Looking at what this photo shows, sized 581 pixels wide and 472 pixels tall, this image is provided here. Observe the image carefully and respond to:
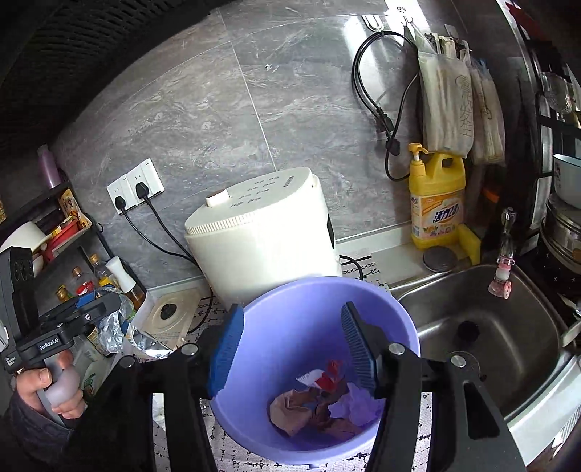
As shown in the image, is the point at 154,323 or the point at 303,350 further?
the point at 154,323

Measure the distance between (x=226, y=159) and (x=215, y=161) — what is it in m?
0.024

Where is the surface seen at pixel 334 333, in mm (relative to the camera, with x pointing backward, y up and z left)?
(-270, -109, -56)

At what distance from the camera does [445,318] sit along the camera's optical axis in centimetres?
42.4

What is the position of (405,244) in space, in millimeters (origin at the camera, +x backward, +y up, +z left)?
(-504, 10, -285)

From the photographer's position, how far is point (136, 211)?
18.67 inches

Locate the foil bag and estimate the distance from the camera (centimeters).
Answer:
[113,332], 15.4 centimeters

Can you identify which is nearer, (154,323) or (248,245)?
(248,245)

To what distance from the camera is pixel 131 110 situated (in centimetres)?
34.3

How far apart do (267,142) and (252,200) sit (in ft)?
0.667

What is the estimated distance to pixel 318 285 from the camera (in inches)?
9.87

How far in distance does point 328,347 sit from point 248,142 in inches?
15.61

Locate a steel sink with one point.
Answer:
(490, 327)

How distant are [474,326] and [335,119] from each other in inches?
21.81

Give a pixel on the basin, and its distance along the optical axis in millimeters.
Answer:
[291,301], 260 millimeters

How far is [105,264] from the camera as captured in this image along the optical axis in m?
0.508

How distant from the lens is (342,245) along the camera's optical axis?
0.523 metres

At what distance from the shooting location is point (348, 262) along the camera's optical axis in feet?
1.701

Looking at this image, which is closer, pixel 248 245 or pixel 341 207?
pixel 248 245

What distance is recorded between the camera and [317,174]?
446mm
